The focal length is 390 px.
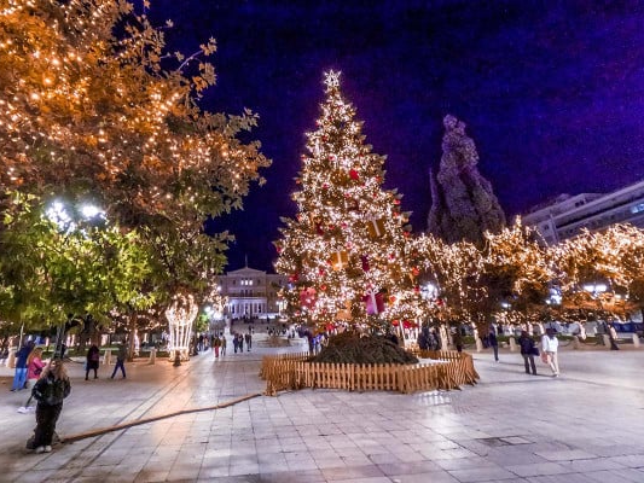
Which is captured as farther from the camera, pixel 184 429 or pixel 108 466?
pixel 184 429

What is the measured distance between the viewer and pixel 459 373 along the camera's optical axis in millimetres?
13308

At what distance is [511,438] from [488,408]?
2800 mm

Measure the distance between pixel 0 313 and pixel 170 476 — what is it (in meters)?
6.98

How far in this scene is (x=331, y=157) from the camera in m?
19.4

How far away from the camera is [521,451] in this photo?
249 inches

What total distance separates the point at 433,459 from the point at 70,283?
29.6ft

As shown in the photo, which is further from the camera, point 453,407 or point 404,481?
point 453,407

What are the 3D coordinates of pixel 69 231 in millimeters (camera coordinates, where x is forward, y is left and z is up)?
(6770, 4424, 182)

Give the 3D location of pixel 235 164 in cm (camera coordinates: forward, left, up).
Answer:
(725, 162, 142)

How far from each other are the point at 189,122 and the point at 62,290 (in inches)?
237

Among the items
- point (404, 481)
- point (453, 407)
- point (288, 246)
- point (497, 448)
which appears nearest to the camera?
point (404, 481)

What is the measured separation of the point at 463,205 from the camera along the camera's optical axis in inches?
2319

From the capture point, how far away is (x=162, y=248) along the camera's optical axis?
6.54 metres

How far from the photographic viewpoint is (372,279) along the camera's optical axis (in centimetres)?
1776

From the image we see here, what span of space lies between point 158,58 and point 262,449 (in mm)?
7904

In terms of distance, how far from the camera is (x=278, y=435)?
7647 mm

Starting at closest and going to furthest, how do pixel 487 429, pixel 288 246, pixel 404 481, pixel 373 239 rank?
pixel 404 481, pixel 487 429, pixel 373 239, pixel 288 246

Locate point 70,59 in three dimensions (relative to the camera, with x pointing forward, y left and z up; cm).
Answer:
(619, 403, 291)

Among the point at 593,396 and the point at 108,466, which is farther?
the point at 593,396

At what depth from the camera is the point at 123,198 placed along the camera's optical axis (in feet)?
17.5

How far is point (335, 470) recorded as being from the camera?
5.61 m

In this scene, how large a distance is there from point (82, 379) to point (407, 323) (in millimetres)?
15879
